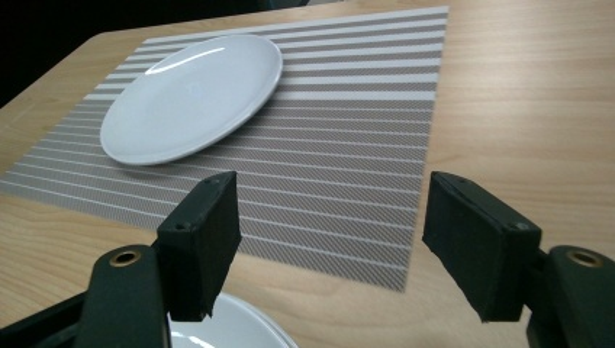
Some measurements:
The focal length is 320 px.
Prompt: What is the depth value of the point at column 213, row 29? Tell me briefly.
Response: The estimated depth of the point at column 213, row 29 from the camera is 18.1 inches.

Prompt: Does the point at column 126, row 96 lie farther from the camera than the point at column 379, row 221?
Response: Yes.

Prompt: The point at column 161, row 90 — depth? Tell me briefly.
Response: From the lens, the point at column 161, row 90 is about 14.7 inches away.

